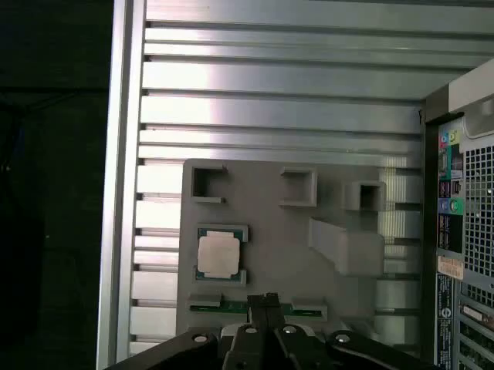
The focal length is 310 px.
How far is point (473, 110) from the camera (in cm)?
27.9
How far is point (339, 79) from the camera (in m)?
0.349
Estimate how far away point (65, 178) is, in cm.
118.9
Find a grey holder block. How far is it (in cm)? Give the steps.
Pixel: (356, 252)
Edges: (340, 272), (349, 231)
Size in pixels = √((349 - 340)² + (272 - 231)²) = 42 px
Real size ≈ 2.8 cm
Depth = focal length · real size / size in pixels = 310 · 2.8 / 42 = 20.7 cm
